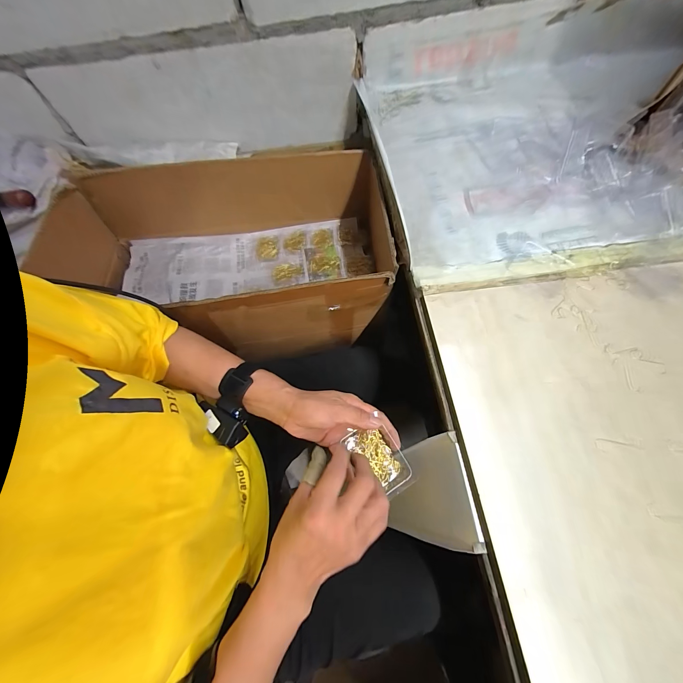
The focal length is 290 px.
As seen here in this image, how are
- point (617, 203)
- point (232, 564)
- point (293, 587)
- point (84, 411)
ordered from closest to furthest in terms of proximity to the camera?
point (84, 411)
point (293, 587)
point (232, 564)
point (617, 203)

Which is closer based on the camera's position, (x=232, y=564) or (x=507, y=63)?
(x=232, y=564)

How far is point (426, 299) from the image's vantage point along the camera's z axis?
41.0cm

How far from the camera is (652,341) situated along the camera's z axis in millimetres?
365

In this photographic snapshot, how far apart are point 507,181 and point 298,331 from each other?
16.86 inches

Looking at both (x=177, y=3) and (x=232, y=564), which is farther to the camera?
(x=177, y=3)

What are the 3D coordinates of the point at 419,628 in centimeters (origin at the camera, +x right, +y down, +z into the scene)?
(9.4, 34.8, 35.4)

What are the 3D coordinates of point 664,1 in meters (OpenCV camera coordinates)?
(0.586, -0.618, 0.529)

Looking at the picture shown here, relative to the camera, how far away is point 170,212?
2.104 ft

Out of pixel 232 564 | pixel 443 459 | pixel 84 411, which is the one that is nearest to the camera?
pixel 84 411

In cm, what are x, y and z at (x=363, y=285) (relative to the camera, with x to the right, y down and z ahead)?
(3.5, -8.7, 45.4)

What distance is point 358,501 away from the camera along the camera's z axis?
26.4 centimetres

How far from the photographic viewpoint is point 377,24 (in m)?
0.523

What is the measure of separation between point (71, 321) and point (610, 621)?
1.780ft

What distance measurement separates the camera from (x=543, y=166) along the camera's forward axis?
0.469 m

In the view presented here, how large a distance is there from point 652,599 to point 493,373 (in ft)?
0.769

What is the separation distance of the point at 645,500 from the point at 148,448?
1.553ft

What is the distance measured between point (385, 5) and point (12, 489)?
31.19 inches

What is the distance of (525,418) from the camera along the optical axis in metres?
0.335

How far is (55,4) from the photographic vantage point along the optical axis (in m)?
0.459

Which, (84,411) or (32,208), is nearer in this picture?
(84,411)

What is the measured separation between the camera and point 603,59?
58.3 cm

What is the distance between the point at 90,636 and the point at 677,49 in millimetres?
1130
